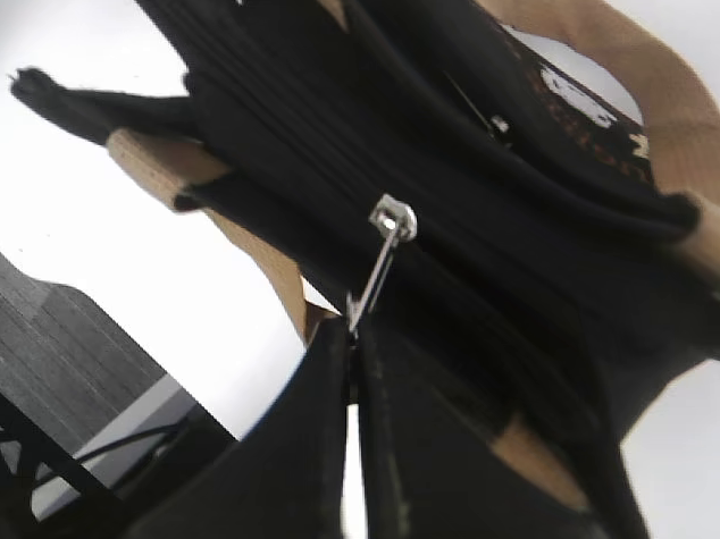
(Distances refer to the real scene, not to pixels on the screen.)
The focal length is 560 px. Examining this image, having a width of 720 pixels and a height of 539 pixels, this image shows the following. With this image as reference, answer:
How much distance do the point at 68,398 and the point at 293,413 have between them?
158.2 cm

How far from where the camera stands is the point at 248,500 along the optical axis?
0.204ft

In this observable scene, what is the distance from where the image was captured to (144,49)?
14.45 inches

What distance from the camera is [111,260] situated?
1.292 ft

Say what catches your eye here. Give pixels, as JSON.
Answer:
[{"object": "slider", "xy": [393, 217]}]

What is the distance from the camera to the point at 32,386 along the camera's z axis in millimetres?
1480

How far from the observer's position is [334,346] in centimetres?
10.3

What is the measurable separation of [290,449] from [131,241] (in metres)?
0.35

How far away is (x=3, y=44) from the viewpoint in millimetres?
407

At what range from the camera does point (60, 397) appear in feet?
4.78

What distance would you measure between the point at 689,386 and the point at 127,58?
1.281 ft

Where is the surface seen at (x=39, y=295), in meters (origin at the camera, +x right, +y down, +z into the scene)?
(-0.815, 0.066, 1.434)

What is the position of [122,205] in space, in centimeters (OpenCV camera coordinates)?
(-16.5, -4.4, 38.7)

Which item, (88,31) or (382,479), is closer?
(382,479)

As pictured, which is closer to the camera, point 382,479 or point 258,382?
point 382,479

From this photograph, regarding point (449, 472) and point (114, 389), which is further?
point (114, 389)

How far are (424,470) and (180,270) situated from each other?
1.101ft

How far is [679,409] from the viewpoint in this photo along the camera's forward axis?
290mm
